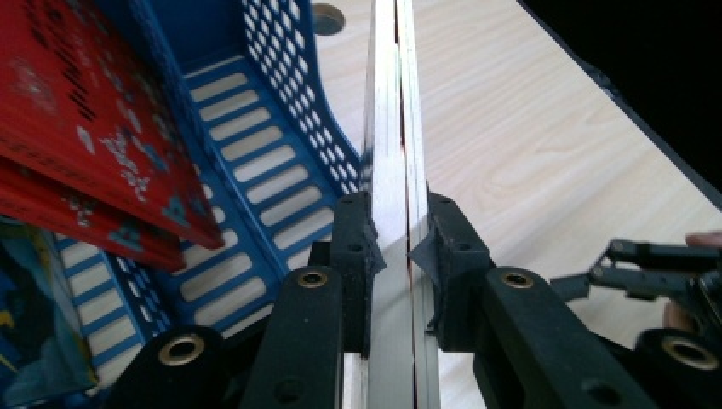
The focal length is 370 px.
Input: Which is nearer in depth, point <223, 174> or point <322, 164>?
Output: point <223, 174>
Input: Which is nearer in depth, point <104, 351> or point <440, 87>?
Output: point <104, 351>
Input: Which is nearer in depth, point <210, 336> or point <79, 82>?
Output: point <210, 336>
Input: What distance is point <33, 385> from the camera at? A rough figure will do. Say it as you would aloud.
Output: two hundred four millimetres
